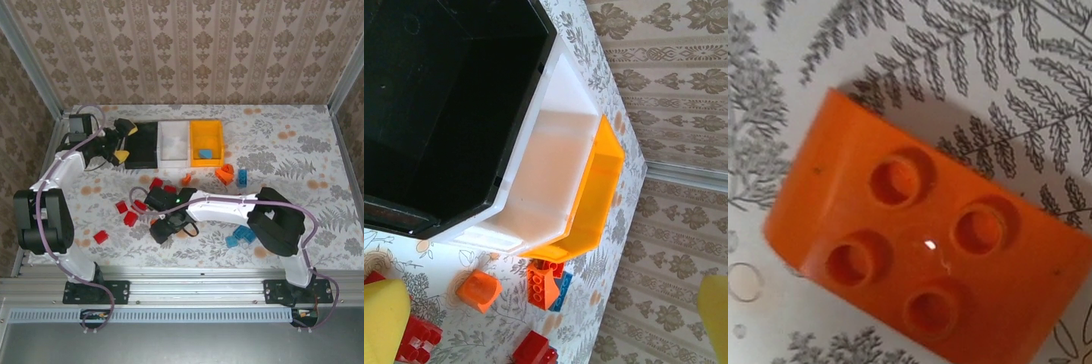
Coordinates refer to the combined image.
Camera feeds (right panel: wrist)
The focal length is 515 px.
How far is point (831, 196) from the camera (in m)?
0.090
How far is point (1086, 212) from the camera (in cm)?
10.3
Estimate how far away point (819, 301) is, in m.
0.114
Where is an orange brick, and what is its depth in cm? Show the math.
Location: (931, 258)
Edge pixels: (791, 168), (1057, 319)
Size in pixels = sqrt((1057 - 791)^2 + (319 - 168)^2) = 306 px
Real size ≈ 5.8 cm
Depth = focal length * real size / size in pixels = 515 * 5.8 / 306 = 9.8 cm
